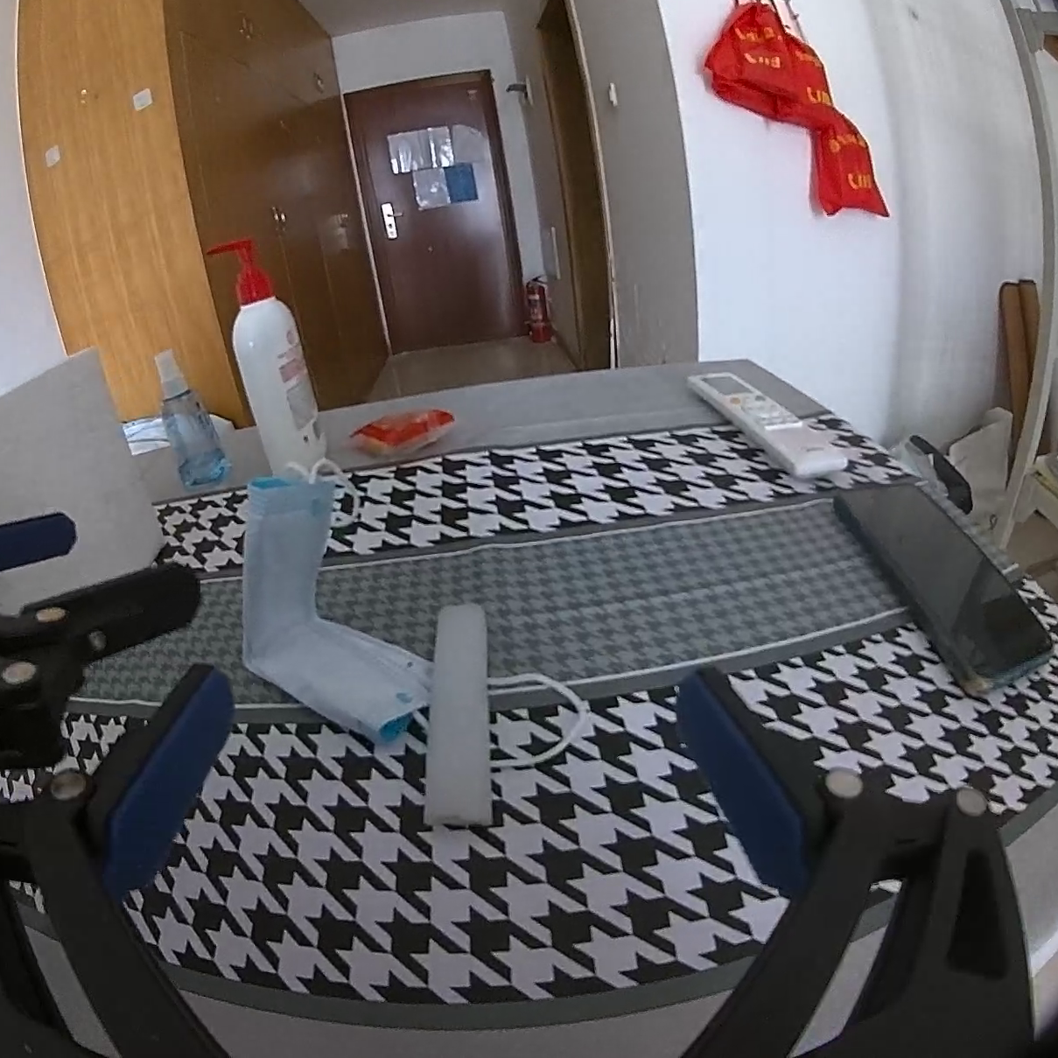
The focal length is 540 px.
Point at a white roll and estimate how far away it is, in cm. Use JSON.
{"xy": [459, 712], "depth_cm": 19.6}
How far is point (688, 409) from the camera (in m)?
0.433
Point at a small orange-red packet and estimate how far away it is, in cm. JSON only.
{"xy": [391, 436], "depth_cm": 42.8}
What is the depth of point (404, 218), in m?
3.360
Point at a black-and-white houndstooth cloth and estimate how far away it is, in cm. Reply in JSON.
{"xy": [309, 878], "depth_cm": 15.2}
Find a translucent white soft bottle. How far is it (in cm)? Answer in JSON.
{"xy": [269, 356], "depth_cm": 37.4}
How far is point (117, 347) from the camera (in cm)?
136.0
